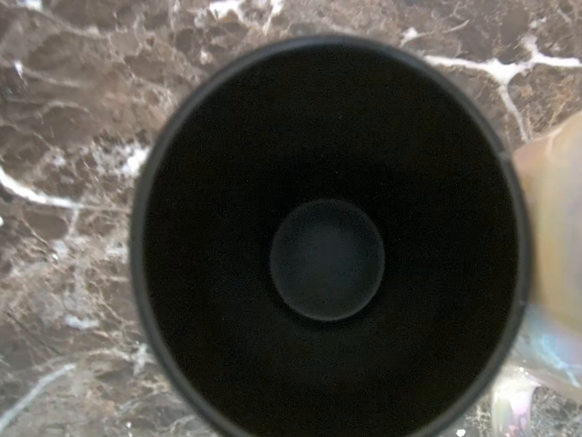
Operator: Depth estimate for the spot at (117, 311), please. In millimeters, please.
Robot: 176
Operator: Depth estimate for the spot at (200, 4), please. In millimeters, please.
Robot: 198
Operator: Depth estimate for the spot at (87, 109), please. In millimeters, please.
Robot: 193
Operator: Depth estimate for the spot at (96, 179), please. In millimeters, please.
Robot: 187
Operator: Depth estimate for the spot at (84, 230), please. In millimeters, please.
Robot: 183
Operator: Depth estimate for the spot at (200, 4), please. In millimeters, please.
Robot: 198
